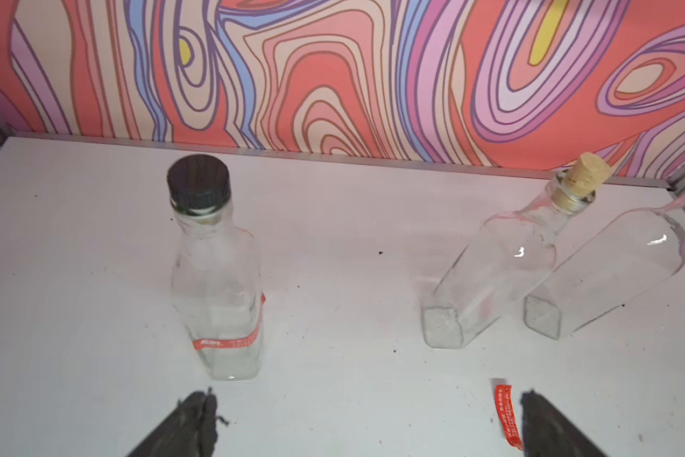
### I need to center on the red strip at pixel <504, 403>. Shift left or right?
Pretty sure it's right.

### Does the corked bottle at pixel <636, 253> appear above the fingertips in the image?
Yes.

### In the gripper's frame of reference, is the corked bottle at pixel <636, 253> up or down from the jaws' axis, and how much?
It's 10.4 cm down.

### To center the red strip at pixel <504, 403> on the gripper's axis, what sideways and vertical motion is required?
Shift 16.5 cm right and 28.7 cm down.

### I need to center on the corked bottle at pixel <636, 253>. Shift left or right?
Pretty sure it's right.

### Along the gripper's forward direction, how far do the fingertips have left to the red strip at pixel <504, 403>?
21.3 cm ahead.

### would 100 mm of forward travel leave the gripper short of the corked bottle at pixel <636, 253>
yes

